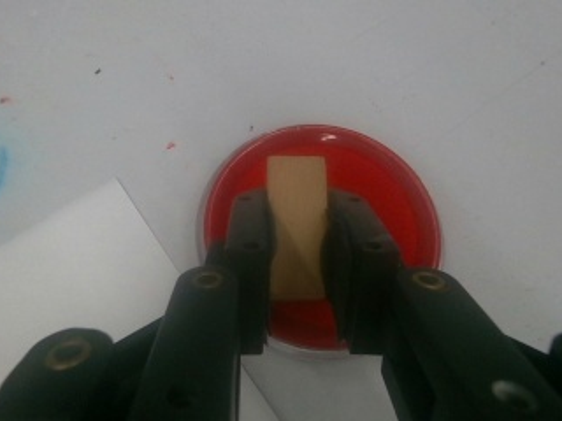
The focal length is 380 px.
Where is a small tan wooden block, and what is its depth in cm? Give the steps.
Location: (297, 174)
Edge pixels: (297, 156), (297, 299)
Size in pixels = 299 - 156 = 143 px
Actual size ≈ 3.5 cm
Distance = focal length · actual size / size in pixels = 380 · 3.5 / 143 = 9.3 cm
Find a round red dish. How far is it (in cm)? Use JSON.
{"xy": [367, 171], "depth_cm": 13.3}
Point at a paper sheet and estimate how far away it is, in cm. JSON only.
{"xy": [83, 274], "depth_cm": 12.8}
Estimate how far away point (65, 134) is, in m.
0.149
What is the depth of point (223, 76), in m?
0.163
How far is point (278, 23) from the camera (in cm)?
17.7
